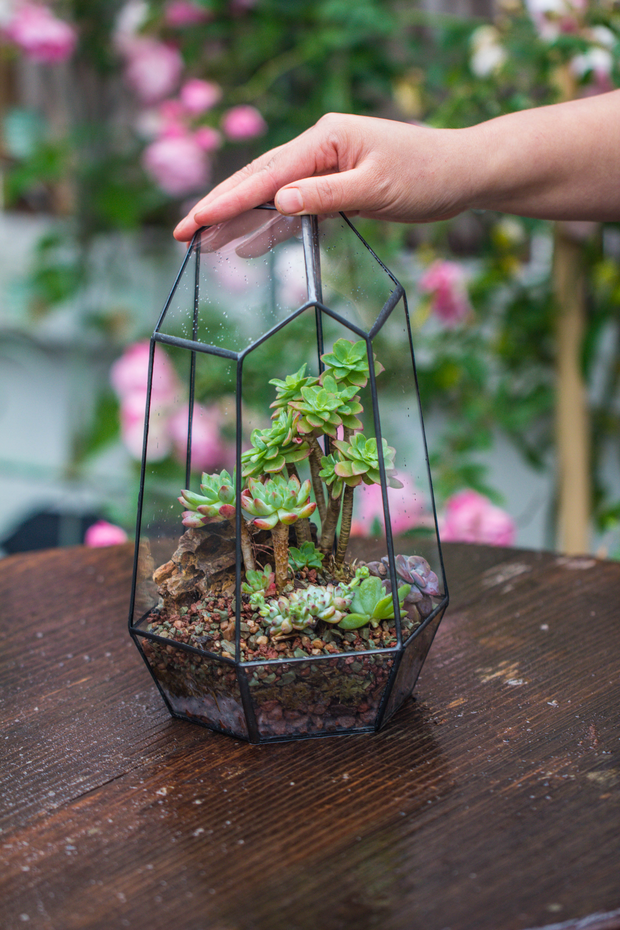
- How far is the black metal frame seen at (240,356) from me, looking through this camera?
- 643 millimeters
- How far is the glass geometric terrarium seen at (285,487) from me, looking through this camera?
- 670 millimeters
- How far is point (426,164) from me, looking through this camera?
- 736 millimeters
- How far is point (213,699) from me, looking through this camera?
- 679 millimeters
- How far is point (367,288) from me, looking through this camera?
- 699 millimeters
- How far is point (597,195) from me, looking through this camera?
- 826 millimeters
